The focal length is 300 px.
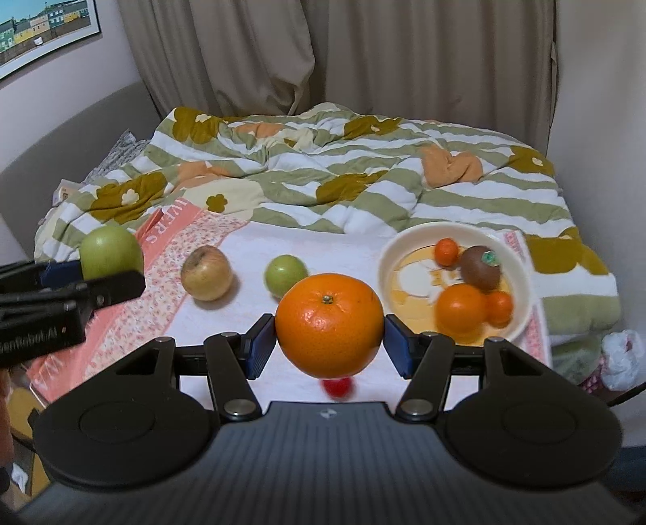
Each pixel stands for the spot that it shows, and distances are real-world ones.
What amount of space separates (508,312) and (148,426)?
0.34 metres

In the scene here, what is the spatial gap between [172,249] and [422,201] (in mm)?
644

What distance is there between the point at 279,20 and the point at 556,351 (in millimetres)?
1485

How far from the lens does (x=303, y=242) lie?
1.489 ft

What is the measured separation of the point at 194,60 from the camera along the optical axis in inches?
48.94

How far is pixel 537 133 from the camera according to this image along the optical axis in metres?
1.05

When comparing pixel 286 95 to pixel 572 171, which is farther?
pixel 286 95

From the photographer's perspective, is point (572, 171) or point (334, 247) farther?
point (572, 171)

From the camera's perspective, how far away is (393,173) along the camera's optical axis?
81.1 centimetres

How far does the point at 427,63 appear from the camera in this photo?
3.624 feet

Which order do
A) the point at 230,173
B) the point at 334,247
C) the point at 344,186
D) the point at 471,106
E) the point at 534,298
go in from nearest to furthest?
the point at 534,298 → the point at 334,247 → the point at 344,186 → the point at 230,173 → the point at 471,106

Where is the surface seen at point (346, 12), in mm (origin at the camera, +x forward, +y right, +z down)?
(1008, 83, -1019)

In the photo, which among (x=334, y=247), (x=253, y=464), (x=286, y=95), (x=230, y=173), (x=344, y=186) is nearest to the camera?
(x=253, y=464)

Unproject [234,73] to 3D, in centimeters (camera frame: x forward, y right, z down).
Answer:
(124.5, -44.9, -85.3)

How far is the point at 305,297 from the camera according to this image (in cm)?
13.4

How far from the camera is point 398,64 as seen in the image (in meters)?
1.16

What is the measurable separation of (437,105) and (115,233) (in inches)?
56.06

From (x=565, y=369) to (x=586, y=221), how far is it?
59.8 cm

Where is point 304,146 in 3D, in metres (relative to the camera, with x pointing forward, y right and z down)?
(1.091, -0.085, -0.384)

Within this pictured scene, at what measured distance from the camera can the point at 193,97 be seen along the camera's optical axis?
1.41 meters

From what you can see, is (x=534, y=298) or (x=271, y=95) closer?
(x=534, y=298)

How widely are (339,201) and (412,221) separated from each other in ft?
0.66

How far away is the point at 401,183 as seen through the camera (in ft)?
2.59
